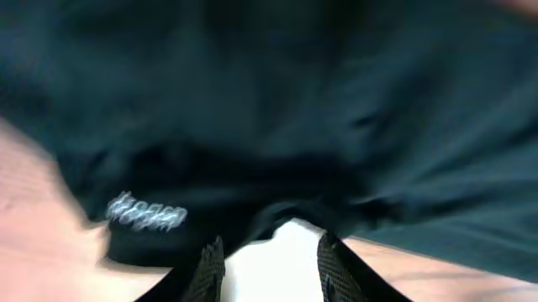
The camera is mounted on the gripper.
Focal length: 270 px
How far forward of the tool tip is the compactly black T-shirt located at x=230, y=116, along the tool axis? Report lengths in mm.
75 mm
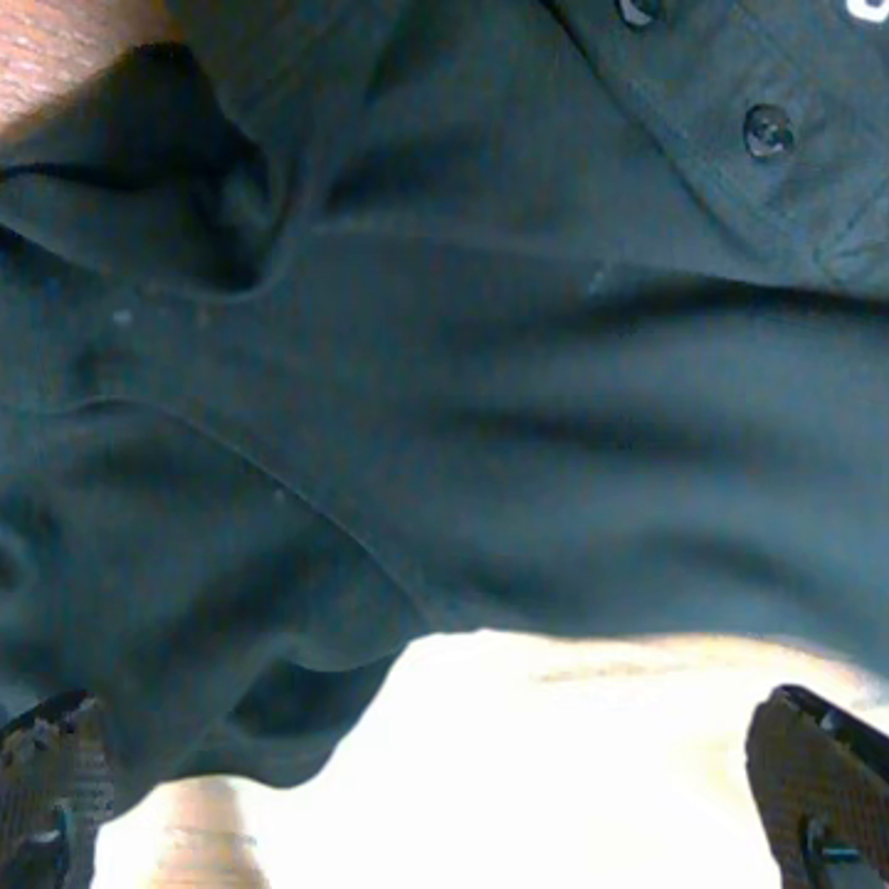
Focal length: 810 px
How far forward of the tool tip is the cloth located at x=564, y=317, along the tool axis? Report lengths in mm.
129 mm
